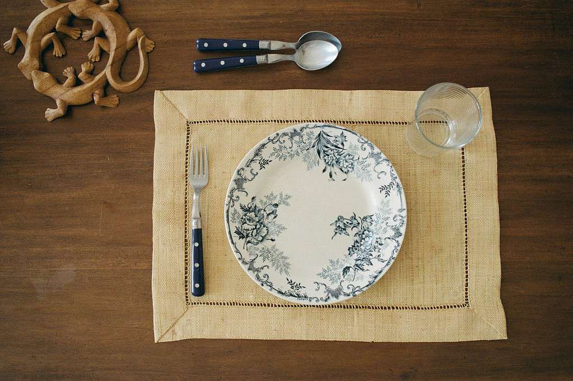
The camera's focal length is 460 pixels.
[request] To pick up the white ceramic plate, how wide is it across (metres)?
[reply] 0.243m
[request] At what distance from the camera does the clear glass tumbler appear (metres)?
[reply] 0.646m
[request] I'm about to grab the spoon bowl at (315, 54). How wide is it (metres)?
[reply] 0.042m
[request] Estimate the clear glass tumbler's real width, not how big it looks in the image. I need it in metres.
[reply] 0.092m
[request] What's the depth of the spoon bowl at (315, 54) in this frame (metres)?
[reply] 0.643m
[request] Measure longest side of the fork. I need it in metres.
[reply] 0.203m
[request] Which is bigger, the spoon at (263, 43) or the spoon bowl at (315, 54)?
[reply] the spoon
